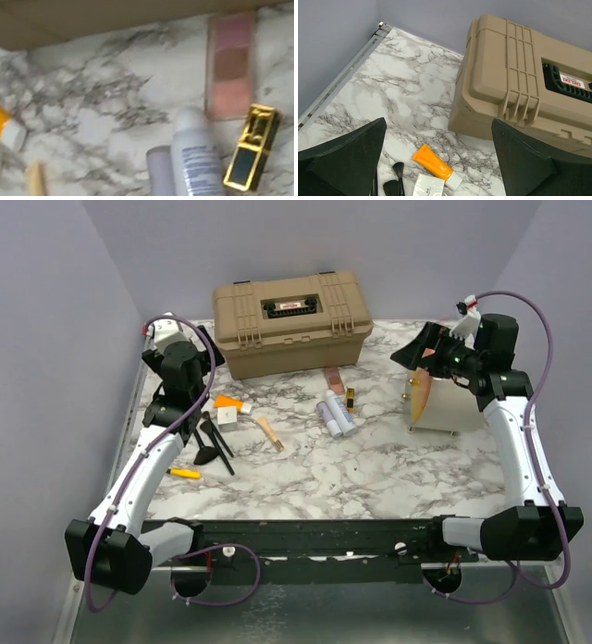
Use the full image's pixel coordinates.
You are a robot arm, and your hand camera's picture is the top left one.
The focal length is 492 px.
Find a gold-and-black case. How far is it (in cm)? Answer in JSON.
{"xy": [250, 148], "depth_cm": 42.3}
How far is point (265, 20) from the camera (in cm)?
45.9
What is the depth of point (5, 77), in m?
0.654
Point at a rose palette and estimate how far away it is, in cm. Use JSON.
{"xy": [232, 61], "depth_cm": 46.2}
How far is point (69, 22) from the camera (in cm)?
53.3
